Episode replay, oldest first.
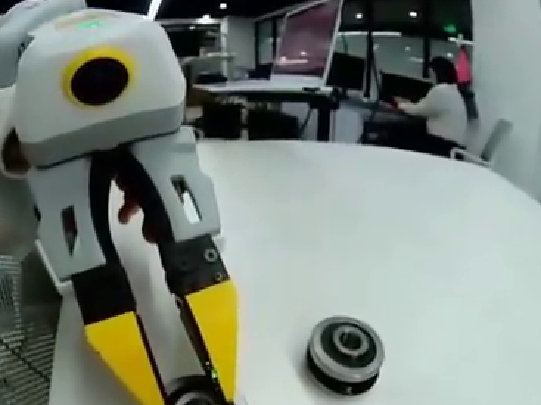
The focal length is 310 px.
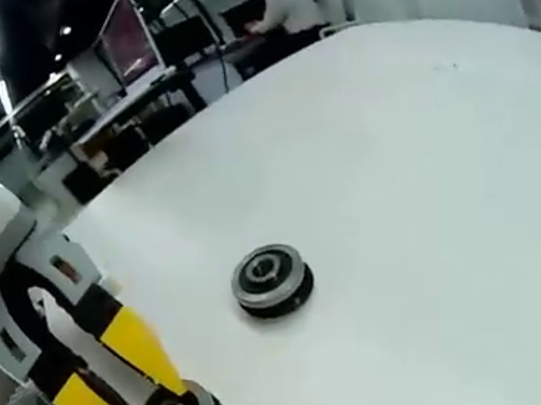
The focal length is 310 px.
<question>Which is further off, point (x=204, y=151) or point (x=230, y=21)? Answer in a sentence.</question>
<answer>I'd go with point (x=230, y=21).</answer>
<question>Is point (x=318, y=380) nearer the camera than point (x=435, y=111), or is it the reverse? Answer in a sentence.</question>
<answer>Point (x=318, y=380) is in front.</answer>
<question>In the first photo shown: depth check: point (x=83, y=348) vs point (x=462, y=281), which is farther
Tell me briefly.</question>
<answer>Looks like point (x=462, y=281).</answer>
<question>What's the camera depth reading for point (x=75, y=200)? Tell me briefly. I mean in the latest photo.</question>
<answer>Depth: 319 cm.</answer>
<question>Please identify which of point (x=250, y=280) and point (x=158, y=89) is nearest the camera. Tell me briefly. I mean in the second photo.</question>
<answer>Should be point (x=250, y=280).</answer>
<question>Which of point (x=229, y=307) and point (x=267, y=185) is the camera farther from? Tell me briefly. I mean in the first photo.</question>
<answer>Farther: point (x=267, y=185)</answer>
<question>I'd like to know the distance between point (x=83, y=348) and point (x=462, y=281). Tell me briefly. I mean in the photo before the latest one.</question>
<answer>~31 cm</answer>
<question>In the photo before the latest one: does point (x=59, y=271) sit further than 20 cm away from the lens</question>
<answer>no</answer>
